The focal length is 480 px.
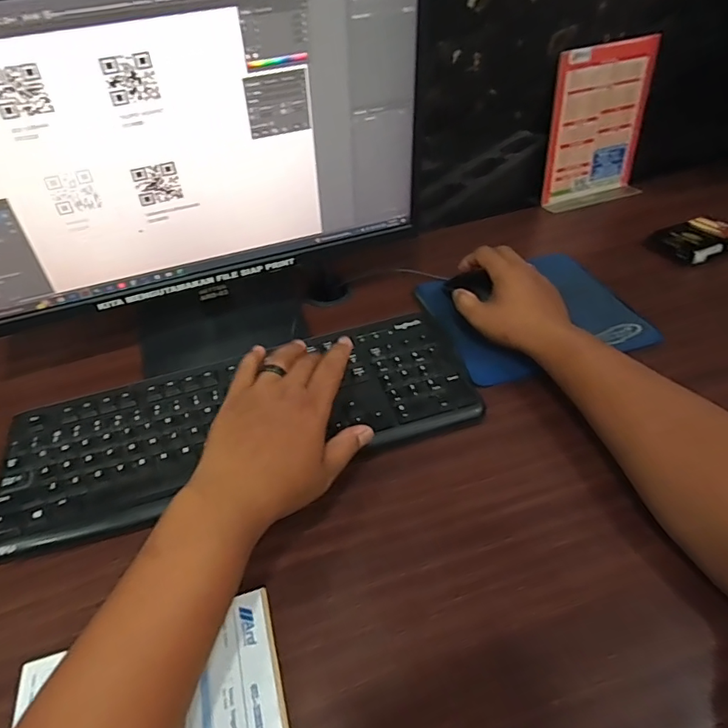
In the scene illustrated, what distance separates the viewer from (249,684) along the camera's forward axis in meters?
0.327

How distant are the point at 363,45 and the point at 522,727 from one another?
0.511m

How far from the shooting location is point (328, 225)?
514 mm

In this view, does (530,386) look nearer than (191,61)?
No

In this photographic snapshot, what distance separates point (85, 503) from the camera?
0.398 m

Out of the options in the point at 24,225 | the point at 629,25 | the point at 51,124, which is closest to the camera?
the point at 51,124

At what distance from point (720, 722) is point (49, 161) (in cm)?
60.7

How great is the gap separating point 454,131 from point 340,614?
0.584 metres

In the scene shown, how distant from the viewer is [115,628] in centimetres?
25.9

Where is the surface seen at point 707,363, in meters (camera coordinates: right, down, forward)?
(0.383, -0.008, 0.596)

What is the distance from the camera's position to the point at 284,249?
0.516 meters

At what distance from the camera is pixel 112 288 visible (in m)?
0.469

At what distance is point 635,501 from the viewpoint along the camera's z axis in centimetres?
41.6

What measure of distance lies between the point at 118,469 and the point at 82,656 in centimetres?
19.0

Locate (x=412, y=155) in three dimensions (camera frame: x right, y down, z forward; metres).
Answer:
(0.049, -0.224, 0.497)

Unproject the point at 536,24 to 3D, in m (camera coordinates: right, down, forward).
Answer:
(0.211, -0.424, 0.576)

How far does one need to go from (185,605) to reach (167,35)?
40.8cm

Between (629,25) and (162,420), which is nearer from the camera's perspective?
(162,420)

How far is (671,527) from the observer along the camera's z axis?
1.243 feet

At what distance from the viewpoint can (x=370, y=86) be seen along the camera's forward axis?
433 mm

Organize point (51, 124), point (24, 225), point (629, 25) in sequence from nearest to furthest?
point (51, 124) → point (24, 225) → point (629, 25)

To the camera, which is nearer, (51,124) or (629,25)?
(51,124)

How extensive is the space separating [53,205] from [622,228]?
0.694m
